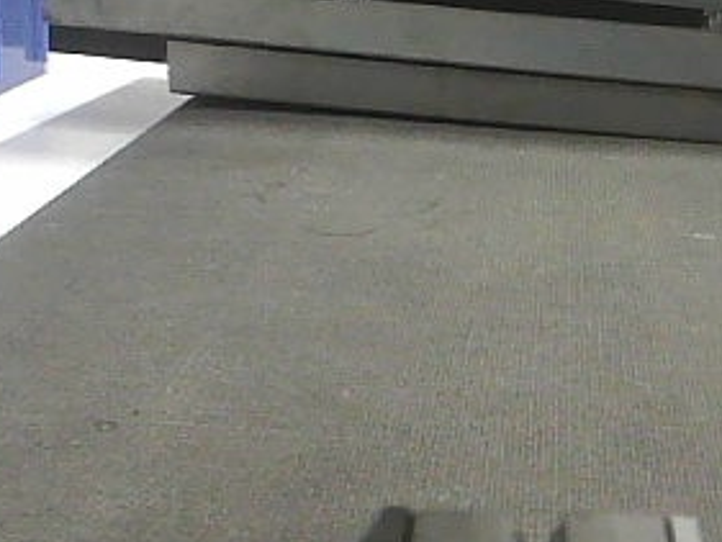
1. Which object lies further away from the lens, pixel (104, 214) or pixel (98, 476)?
pixel (104, 214)
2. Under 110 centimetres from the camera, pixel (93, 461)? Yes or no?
yes
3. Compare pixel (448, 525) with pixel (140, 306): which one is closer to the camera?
pixel (448, 525)
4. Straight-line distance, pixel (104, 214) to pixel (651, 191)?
34.1 centimetres
